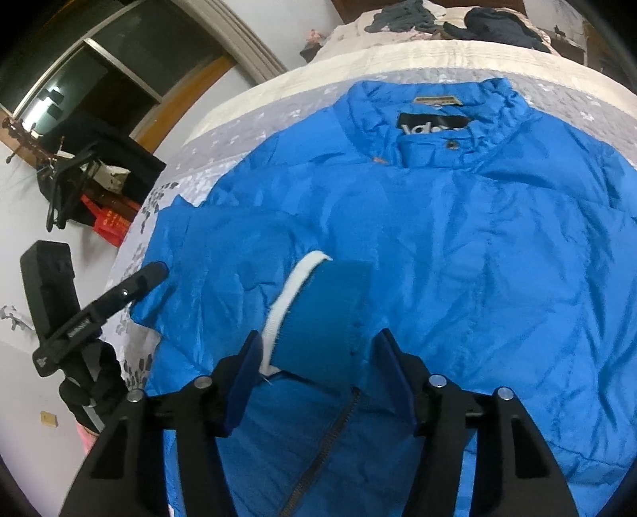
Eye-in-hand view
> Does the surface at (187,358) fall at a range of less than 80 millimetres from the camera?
No
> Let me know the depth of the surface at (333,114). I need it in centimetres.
21.2 centimetres, roughly.
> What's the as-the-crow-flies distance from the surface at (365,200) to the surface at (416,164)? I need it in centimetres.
Approximately 5.3 centimetres.
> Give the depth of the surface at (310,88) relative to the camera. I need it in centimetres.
Approximately 32.8 centimetres.
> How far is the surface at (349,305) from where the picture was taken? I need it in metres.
Somewhere near 0.116 metres.
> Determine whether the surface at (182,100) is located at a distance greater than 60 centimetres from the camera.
Yes
